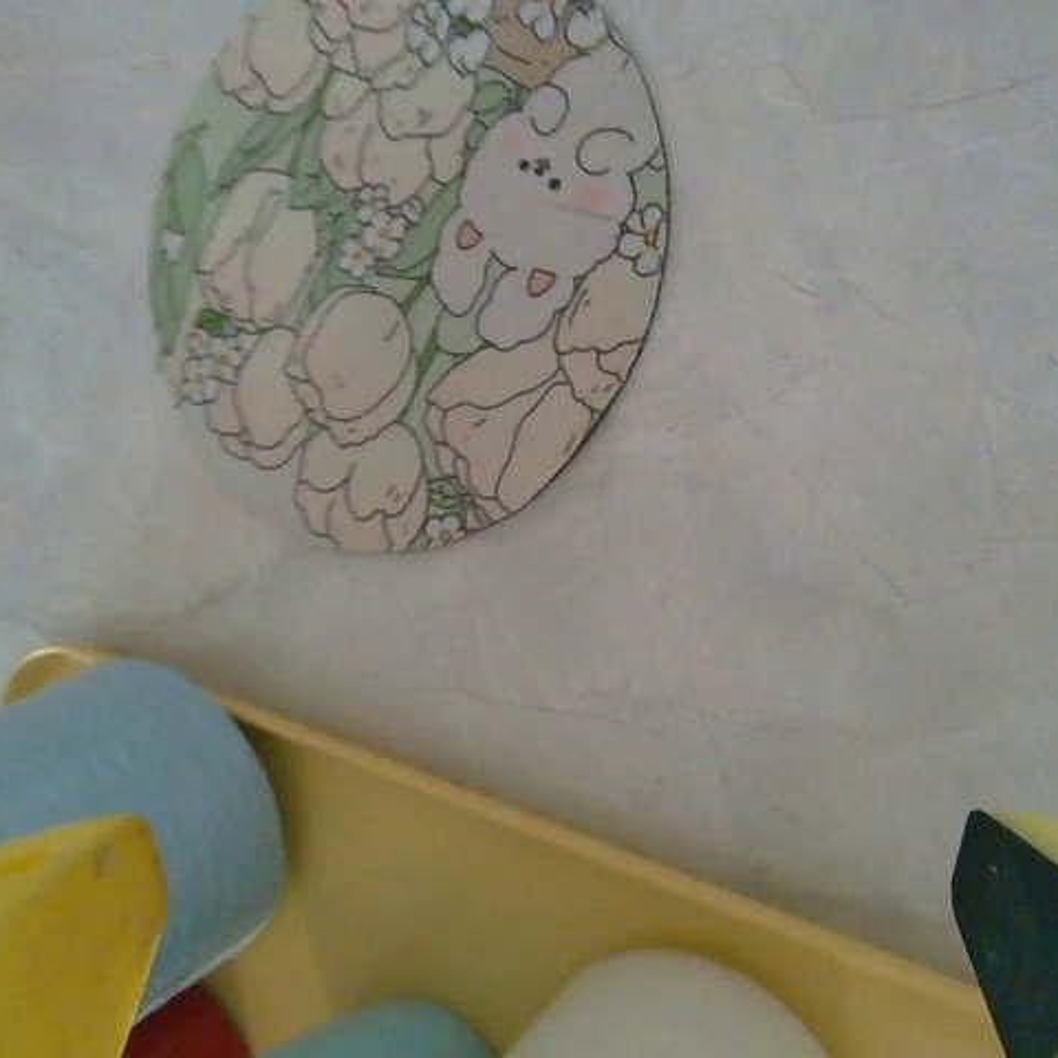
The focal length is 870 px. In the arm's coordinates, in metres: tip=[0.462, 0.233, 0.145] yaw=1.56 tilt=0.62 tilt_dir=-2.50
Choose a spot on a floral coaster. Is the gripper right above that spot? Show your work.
Floral coaster: at (411, 214)
Spot straight below the gripper: (768, 681)
Offset right in the picture ≈ -0.097 m
Offset up in the picture ≈ 0.130 m
Picture right, in the arm's axes = (cos(yaw), sin(yaw)) = (cos(1.56), sin(1.56)) = (0.011, 1.000)
Picture up, in the arm's axes = (-sin(yaw), cos(yaw)) = (-1.000, 0.011)
Move = offset right × picture right + offset up × picture up = -0.097 × (0.011, 1.000) + 0.130 × (-1.000, 0.011) = (-0.131, -0.096) m
Target = tip + move = (0.462, 0.233) + (-0.131, -0.096) = (0.331, 0.137) m
Length of the move = √((-0.131)² + (-0.096)²) = 0.162 m
Lined up (within 0.02 m)? 0.162 ≥ 0.02, so no
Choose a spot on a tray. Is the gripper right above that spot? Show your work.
Tray: at (430, 891)
Spot straight below the gripper: (768, 681)
Offset right in the picture ≈ -0.097 m
Offset up in the picture ≈ -0.066 m
Picture right, in the arm's axes = (cos(yaw), sin(yaw)) = (cos(1.56), sin(1.56)) = (0.011, 1.000)
Picture up, in the arm's axes = (-sin(yaw), cos(yaw)) = (-1.000, 0.011)
Move = offset right × picture right + offset up × picture up = -0.097 × (0.011, 1.000) + (-0.066) × (-1.000, 0.011) = (0.065, -0.098) m
Target = tip + move = (0.462, 0.233) + (0.065, -0.098) = (0.527, 0.135) m
Length of the move = √(0.065² + (-0.098)²) = 0.118 m
Lined up (within 0.02 m)? 0.118 ≥ 0.02, so no
